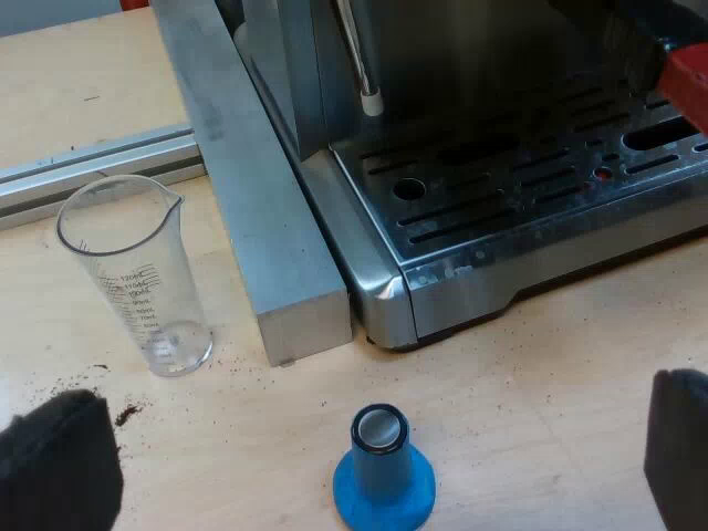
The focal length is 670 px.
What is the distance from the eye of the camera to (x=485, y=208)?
385mm

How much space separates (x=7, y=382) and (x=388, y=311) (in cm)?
22.5

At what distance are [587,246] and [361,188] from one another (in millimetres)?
136

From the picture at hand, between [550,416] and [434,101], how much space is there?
0.209 m

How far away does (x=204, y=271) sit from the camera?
0.439m

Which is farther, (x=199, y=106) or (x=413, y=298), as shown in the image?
(x=199, y=106)

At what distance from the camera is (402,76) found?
41.1 cm

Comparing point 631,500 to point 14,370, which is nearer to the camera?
point 631,500

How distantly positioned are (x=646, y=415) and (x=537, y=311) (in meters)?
0.084

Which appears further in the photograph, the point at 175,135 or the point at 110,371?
the point at 175,135

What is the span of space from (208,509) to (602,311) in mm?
249

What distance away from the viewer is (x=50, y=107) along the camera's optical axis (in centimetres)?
55.6

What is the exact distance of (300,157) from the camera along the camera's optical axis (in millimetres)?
421

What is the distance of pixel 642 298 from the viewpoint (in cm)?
40.7

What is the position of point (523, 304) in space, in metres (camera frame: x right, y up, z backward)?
(0.098, -0.014, -0.409)

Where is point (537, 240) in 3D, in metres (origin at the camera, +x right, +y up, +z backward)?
(0.097, 0.023, -0.373)

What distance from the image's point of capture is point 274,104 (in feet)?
1.509

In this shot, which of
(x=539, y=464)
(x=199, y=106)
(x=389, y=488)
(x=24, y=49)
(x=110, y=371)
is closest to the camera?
(x=389, y=488)

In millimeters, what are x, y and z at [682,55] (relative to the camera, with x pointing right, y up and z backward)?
(110, 78, -233)

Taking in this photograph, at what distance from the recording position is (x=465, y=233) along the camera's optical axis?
37.3cm

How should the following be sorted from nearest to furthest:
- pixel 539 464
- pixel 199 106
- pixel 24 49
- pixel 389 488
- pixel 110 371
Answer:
pixel 389 488, pixel 539 464, pixel 110 371, pixel 199 106, pixel 24 49

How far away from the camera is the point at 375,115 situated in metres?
0.410

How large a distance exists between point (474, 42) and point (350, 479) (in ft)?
0.880
